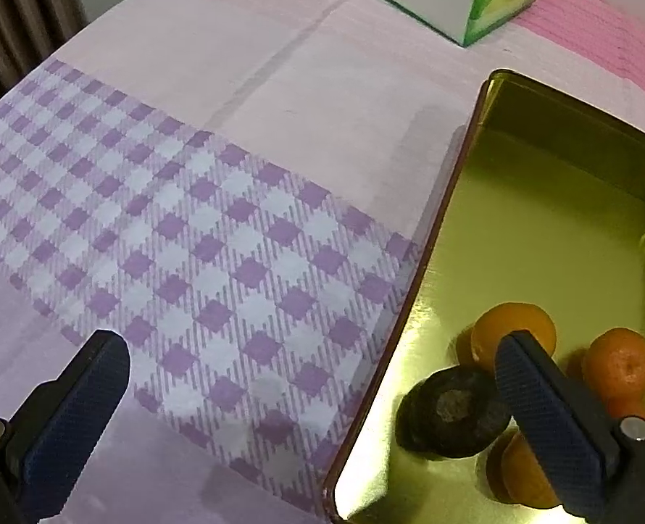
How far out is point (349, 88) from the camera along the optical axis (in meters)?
0.265

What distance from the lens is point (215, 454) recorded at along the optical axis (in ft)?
0.568

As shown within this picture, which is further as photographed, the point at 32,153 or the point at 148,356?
the point at 32,153

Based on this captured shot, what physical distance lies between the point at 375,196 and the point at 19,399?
20.9 cm

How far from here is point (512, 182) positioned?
23.7 cm

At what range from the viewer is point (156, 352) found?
0.620ft

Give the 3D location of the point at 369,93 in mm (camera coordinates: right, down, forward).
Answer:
(30, -104, 264)

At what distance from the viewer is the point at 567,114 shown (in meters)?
0.218

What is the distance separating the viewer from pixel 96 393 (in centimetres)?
9.0

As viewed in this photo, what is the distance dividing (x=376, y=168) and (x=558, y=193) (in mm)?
111

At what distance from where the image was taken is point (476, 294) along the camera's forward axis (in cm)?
20.8

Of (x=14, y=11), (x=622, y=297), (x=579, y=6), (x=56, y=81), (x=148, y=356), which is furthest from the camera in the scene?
(x=14, y=11)

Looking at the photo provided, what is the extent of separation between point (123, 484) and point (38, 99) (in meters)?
0.256

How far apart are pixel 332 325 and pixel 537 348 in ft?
0.370

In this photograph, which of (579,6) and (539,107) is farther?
(579,6)

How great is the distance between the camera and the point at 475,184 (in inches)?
9.27

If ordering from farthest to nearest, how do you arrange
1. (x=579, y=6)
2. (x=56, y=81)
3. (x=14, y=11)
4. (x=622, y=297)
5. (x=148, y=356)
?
(x=14, y=11)
(x=579, y=6)
(x=56, y=81)
(x=622, y=297)
(x=148, y=356)

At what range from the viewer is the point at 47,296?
0.644 ft

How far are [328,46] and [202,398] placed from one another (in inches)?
9.41

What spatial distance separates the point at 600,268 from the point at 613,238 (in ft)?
0.085

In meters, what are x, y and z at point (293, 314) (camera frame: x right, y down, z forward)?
(-0.013, 0.024, 0.201)

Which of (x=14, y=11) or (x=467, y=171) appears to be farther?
(x=14, y=11)

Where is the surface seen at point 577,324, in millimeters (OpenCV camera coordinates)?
(131, 36, 203)
